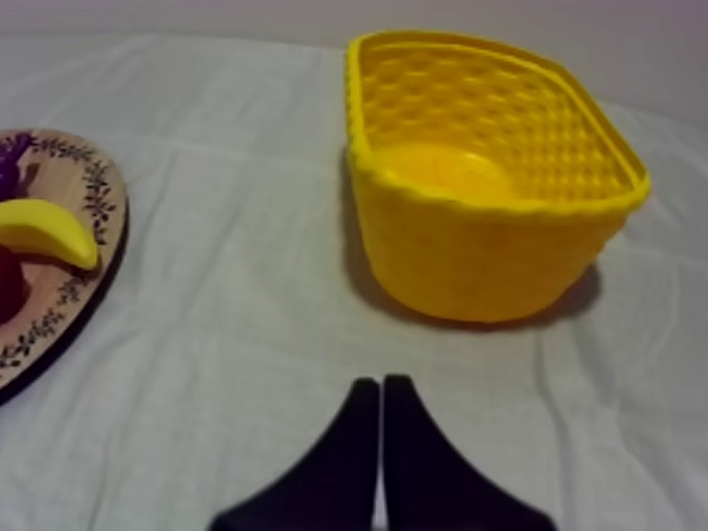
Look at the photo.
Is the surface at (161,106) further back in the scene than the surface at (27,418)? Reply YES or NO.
YES.
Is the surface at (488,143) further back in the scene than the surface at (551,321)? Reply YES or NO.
YES.
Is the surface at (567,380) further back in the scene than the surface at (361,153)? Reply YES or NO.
YES.
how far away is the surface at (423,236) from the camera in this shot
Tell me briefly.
Depth: 27.7 centimetres.
